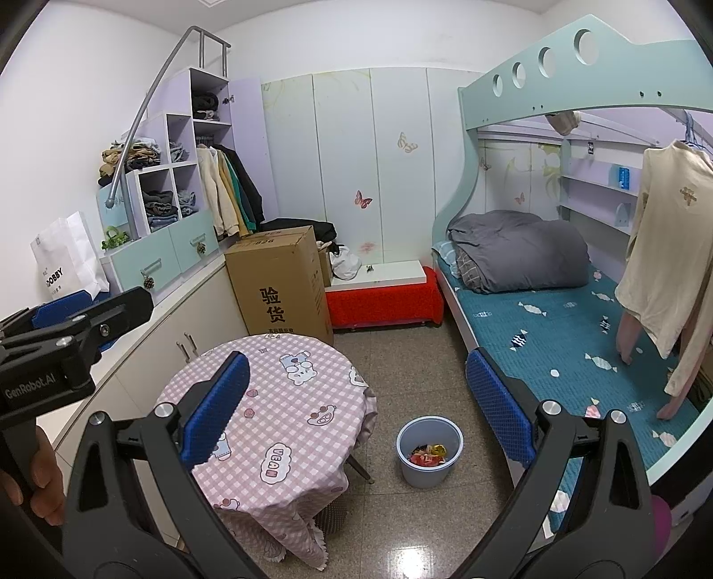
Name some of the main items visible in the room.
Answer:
Bed, covered table, cardboard box, bucket, folded clothes, hanging shirt, paper bag
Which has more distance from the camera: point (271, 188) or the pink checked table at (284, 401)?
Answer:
point (271, 188)
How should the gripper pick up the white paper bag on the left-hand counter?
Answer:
Grip it gently near the top edge.
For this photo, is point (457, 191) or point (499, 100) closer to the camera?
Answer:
point (499, 100)
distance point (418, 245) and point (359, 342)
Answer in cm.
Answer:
83 centimetres
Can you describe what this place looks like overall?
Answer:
It is a small bedroom with pale walls, butterfly decorations and a speckled floor. A bed in a pale green frame stands on the right, with low cabinets and open shelves of clothes on the left. A round table with a checked cloth is in the foreground, and a large cardboard box stands behind it.
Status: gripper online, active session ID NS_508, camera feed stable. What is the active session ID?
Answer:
NS_508
